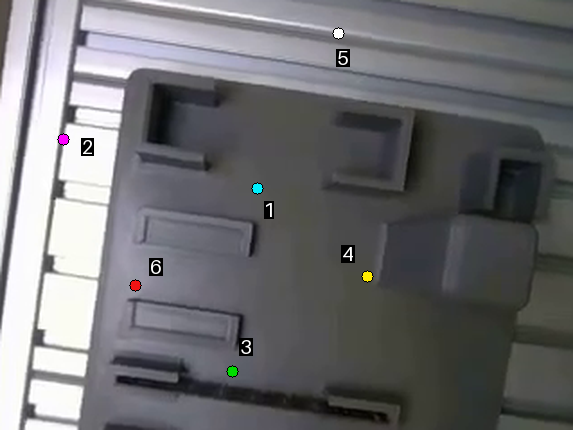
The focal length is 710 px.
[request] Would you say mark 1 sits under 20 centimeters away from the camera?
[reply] No.
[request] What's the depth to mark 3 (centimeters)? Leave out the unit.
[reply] 36.1
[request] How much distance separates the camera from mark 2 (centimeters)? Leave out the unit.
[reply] 37.0
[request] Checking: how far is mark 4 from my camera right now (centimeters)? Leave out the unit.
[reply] 36.9
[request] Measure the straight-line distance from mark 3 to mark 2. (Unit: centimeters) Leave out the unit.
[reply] 15.0
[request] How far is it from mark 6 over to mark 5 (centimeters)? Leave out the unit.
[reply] 16.7
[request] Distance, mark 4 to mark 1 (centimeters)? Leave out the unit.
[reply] 7.2
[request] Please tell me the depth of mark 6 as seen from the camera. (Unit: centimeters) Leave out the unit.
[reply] 35.7
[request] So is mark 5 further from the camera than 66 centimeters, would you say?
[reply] No.
